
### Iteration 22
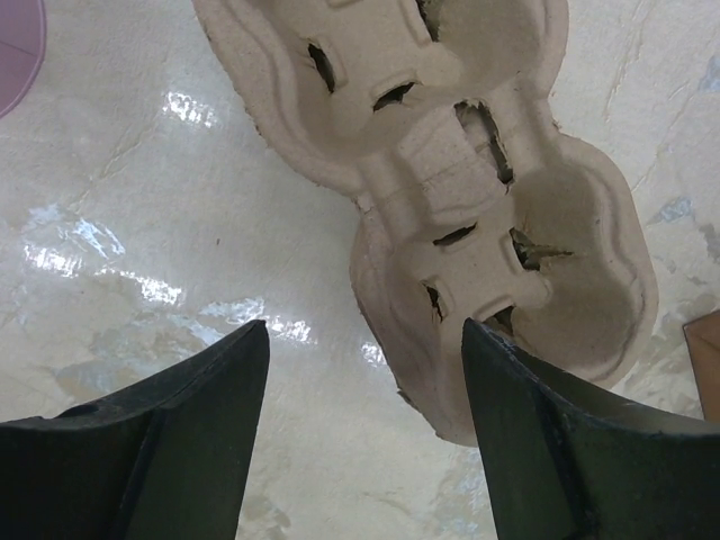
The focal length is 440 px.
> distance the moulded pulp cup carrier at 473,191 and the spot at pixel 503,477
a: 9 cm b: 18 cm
a
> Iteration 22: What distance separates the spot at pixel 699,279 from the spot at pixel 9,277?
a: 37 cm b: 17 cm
a
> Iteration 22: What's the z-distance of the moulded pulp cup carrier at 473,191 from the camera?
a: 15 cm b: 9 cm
a

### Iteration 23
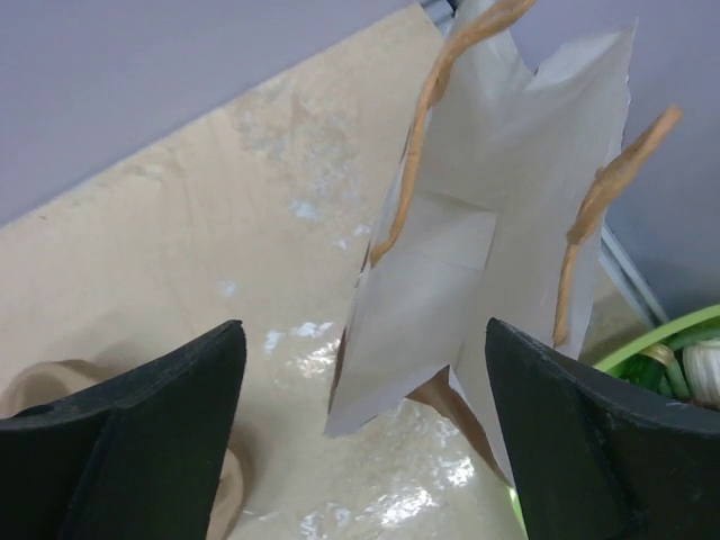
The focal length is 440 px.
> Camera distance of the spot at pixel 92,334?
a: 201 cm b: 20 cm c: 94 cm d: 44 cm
d
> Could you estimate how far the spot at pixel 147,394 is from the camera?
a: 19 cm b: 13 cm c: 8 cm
c
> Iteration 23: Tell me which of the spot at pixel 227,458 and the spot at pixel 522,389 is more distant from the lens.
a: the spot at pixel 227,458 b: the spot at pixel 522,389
a
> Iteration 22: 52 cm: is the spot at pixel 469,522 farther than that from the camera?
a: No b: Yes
a
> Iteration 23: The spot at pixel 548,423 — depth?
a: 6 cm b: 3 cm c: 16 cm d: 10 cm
d
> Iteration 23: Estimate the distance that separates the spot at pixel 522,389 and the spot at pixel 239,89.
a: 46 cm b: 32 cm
a
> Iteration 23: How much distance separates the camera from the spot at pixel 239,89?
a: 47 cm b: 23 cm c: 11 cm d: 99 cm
a
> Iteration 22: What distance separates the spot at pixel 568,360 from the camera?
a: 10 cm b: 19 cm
b
